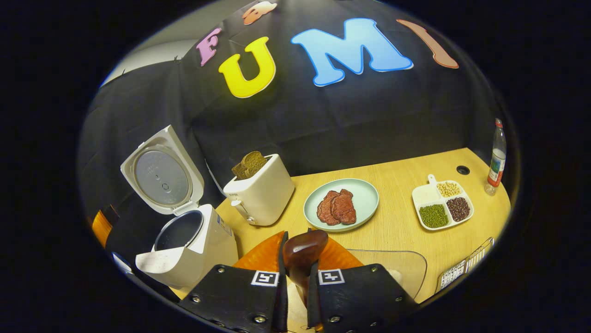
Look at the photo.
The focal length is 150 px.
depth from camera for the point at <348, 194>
40.9 centimetres
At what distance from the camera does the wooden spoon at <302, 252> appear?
8.3 centimetres
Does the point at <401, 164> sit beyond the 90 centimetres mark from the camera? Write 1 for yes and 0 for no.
0
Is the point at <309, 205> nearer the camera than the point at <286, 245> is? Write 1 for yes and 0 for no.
0
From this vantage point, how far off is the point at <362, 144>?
48.4 centimetres
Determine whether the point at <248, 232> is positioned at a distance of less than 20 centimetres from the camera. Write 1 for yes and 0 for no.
0
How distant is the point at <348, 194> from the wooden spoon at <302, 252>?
36.0 centimetres
